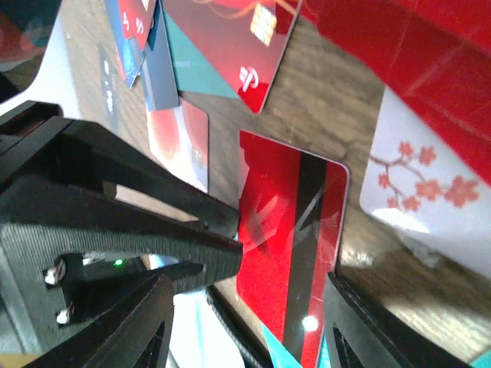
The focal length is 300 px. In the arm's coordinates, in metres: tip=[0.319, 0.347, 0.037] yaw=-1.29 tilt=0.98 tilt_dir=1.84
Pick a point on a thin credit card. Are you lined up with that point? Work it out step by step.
Thin credit card: at (292, 195)
Spot straight below the gripper: (301, 266)
Offset right in the picture ≈ -0.007 m
Offset up in the picture ≈ 0.025 m
Picture right, in the arm's axes = (cos(yaw), sin(yaw)) = (cos(-1.29), sin(-1.29)) = (0.277, -0.961)
Picture up, in the arm's axes = (-sin(yaw), cos(yaw)) = (0.961, 0.277)
Move = offset right × picture right + offset up × picture up = -0.007 × (0.277, -0.961) + 0.025 × (0.961, 0.277) = (0.022, 0.014) m
New position = tip + move = (0.319, 0.347) + (0.022, 0.014) = (0.341, 0.361) m
Distance to move = √(0.022² + 0.014²) = 0.026 m
Lined up (within 0.02 m)? 0.026 ≥ 0.02, so no
